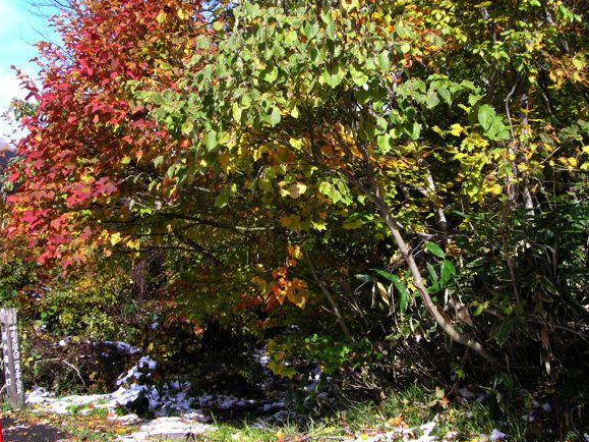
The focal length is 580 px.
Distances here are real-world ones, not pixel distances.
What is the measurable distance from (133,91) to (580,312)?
3.65 m

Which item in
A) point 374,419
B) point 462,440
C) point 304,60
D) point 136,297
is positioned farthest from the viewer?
point 136,297

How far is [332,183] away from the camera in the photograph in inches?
161

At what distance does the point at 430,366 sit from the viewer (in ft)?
17.2

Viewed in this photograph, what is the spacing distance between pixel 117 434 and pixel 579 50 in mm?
6236

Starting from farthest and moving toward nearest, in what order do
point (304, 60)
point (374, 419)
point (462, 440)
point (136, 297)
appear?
point (136, 297) → point (374, 419) → point (462, 440) → point (304, 60)

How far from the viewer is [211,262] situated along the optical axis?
6610 mm

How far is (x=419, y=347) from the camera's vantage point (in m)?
5.26

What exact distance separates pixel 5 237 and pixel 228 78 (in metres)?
7.72

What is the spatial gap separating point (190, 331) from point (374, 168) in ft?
14.8

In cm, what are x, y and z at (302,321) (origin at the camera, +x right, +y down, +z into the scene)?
(8, 103, 596)

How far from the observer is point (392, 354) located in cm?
546

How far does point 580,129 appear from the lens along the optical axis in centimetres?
443

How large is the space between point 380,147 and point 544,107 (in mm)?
3590

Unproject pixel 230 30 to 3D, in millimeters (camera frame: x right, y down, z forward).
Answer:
(-585, -1741, 5310)

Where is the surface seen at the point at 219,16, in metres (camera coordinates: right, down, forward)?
(-0.73, -1.98, 5.65)

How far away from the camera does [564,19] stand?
16.6 ft

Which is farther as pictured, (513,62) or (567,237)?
(513,62)

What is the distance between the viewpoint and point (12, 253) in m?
9.62

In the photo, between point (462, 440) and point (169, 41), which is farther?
point (169, 41)

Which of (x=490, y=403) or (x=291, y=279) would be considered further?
(x=291, y=279)

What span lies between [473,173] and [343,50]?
5.41 feet

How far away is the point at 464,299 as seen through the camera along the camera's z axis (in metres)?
4.42
